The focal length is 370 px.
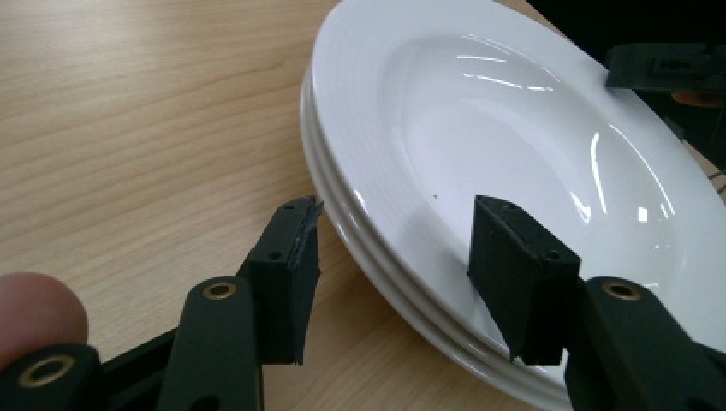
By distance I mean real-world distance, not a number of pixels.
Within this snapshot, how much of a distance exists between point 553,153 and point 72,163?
0.744 feet

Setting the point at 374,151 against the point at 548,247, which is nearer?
the point at 548,247

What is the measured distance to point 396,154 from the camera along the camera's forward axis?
123 mm

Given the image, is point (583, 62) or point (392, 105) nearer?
point (392, 105)

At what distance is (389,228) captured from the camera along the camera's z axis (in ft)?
0.313

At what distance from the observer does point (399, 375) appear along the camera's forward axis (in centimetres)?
13.7

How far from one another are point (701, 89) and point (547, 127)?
0.251 ft

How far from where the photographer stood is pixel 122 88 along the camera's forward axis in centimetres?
15.9

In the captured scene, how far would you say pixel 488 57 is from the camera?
0.679ft

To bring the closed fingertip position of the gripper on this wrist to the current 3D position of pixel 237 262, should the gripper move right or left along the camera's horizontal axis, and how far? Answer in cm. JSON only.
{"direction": "left", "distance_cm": 5.6}

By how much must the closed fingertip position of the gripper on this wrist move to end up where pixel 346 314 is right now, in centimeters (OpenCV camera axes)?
(-1.6, 3.4, 2.9)

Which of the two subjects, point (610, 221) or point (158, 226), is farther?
point (610, 221)

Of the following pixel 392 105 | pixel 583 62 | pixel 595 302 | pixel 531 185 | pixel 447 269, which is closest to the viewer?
pixel 595 302

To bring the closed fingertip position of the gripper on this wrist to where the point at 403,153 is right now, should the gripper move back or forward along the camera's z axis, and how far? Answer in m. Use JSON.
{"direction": "forward", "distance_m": 0.047}

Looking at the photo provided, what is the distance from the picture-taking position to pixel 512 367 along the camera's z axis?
0.296 ft

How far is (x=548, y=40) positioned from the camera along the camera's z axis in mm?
224

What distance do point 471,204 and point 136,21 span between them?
0.187m

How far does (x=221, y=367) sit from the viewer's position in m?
0.052

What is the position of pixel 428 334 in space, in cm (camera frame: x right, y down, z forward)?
(1.7, 3.3, 9.4)

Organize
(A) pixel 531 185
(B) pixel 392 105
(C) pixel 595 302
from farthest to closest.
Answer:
(A) pixel 531 185, (B) pixel 392 105, (C) pixel 595 302

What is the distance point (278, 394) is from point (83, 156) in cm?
11.2

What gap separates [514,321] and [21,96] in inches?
7.33

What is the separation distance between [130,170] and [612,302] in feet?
0.512

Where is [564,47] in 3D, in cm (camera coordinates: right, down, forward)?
(12.3, -9.7, 22.5)

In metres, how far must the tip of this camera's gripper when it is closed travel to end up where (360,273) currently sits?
0.046

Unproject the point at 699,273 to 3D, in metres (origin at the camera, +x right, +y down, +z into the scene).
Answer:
(0.158, 0.032, 0.174)

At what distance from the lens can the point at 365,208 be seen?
9.5 cm
